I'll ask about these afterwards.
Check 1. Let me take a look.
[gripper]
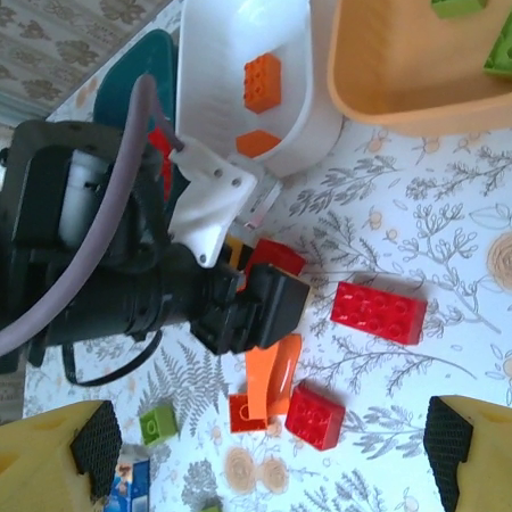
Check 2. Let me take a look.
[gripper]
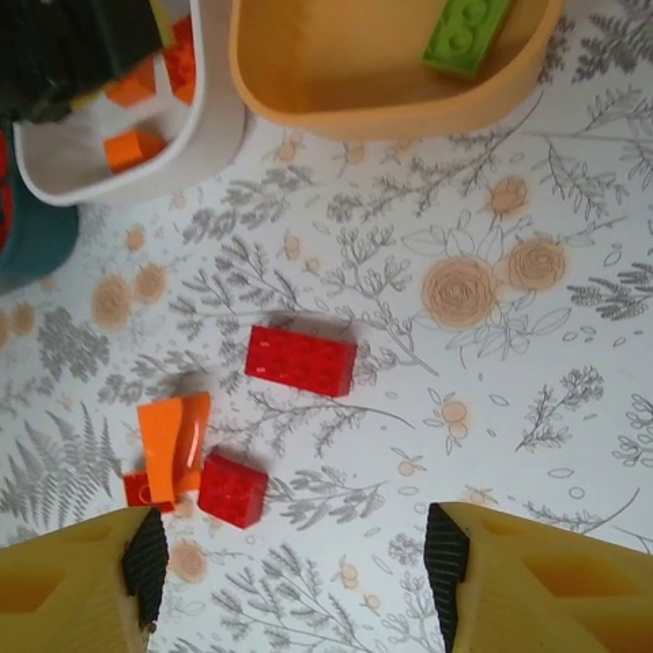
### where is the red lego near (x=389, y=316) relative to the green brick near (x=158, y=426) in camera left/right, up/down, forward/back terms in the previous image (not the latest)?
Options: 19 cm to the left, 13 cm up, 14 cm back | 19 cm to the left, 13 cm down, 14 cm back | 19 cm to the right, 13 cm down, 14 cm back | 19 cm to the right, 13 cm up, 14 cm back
19 cm to the right, 13 cm up, 14 cm back

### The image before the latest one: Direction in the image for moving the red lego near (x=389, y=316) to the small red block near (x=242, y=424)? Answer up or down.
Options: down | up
down

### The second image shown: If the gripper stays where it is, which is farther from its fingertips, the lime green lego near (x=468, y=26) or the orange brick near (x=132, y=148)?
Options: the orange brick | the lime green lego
the orange brick

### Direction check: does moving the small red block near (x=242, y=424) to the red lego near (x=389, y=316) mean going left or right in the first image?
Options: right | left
right

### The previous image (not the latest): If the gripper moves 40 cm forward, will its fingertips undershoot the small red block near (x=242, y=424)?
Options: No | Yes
No

